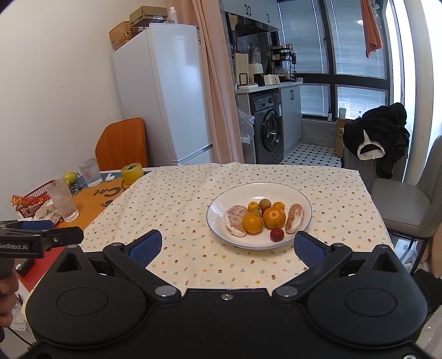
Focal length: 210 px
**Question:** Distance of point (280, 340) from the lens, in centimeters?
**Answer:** around 3.8 cm

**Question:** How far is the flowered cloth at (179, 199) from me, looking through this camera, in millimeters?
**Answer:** around 546 mm

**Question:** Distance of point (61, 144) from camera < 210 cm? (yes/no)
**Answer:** yes

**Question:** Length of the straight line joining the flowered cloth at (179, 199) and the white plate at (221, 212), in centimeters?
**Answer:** around 16.2 cm

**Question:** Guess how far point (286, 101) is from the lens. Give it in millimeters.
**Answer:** around 2193 mm

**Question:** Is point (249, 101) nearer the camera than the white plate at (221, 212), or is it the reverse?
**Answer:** the white plate at (221, 212)

